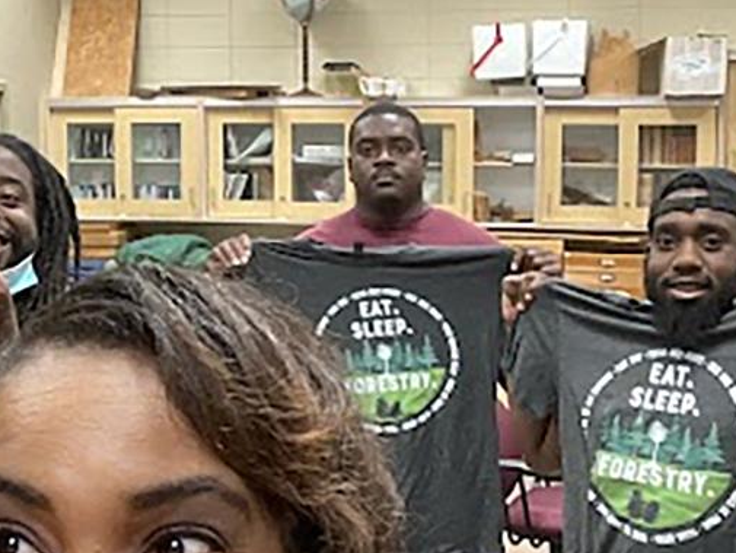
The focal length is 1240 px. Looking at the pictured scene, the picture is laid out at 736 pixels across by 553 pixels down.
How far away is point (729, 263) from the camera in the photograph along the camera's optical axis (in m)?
2.19

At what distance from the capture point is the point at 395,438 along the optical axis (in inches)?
102

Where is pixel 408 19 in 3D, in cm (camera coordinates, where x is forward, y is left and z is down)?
(625, -20, -128)

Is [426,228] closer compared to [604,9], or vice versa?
[426,228]

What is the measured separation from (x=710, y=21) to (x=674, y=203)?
4.15 meters

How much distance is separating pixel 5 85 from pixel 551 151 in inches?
101

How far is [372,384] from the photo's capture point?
2.60 metres

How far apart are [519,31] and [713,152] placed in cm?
105

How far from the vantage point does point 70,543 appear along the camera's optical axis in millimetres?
746

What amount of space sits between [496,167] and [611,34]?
32.7 inches

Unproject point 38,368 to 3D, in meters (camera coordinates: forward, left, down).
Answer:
(0.82, 0.22, 0.06)

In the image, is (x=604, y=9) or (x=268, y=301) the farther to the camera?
(x=604, y=9)

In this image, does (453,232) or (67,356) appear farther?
(453,232)

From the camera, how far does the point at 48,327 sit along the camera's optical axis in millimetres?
867

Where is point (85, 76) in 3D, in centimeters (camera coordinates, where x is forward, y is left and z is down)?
(630, 145, -102)

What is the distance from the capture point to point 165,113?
19.8 ft

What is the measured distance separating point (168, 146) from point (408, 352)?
12.2 ft

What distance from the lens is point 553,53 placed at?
5811mm

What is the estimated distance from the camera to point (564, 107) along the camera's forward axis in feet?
19.1

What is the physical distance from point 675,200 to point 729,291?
19cm

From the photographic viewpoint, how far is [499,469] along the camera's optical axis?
272 centimetres

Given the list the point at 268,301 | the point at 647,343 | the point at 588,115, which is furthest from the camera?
the point at 588,115

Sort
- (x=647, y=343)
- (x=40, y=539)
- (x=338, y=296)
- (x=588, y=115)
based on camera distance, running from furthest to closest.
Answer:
(x=588, y=115) → (x=338, y=296) → (x=647, y=343) → (x=40, y=539)
